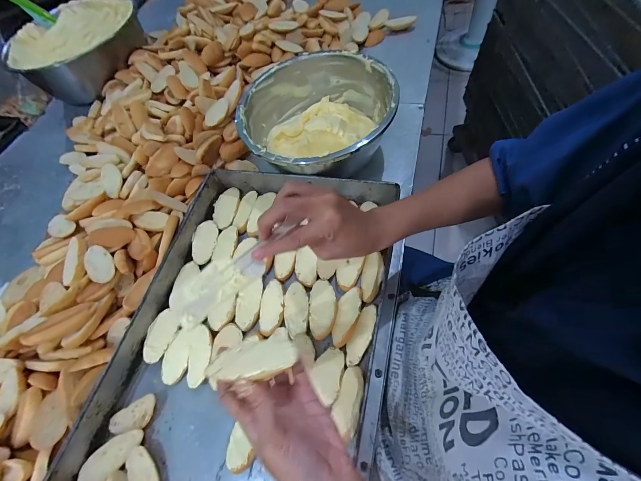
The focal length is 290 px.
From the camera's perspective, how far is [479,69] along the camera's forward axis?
1.097 m

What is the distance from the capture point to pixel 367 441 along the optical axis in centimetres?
37.5

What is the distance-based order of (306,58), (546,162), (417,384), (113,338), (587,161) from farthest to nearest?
(306,58)
(113,338)
(417,384)
(546,162)
(587,161)

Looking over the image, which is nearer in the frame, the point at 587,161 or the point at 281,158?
the point at 587,161

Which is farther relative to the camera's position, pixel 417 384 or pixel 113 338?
pixel 113 338

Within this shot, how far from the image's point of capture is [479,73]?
1.097 meters

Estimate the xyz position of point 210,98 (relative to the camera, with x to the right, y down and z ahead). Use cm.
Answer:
(-24.7, -31.8, 65.3)

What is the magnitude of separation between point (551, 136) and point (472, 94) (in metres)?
1.042

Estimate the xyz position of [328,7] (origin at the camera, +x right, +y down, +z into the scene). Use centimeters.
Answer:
(2.2, -68.4, 85.3)

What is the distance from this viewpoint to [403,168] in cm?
57.4

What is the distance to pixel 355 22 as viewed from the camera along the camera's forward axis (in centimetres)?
80.0

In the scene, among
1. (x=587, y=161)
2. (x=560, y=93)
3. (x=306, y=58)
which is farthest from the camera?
(x=560, y=93)

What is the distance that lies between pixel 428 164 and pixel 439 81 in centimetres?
54.9

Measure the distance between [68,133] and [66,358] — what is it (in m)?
0.644

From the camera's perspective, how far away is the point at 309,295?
462 millimetres

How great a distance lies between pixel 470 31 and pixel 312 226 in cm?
214.9

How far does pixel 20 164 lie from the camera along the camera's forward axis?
766mm

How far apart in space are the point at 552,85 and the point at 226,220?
88.7cm

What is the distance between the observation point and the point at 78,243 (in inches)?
20.13

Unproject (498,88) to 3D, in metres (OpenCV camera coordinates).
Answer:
(0.514, -0.437, 0.838)

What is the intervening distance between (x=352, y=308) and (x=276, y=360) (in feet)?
0.656

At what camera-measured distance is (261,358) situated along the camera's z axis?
0.263 meters

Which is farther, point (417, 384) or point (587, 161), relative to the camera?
point (417, 384)
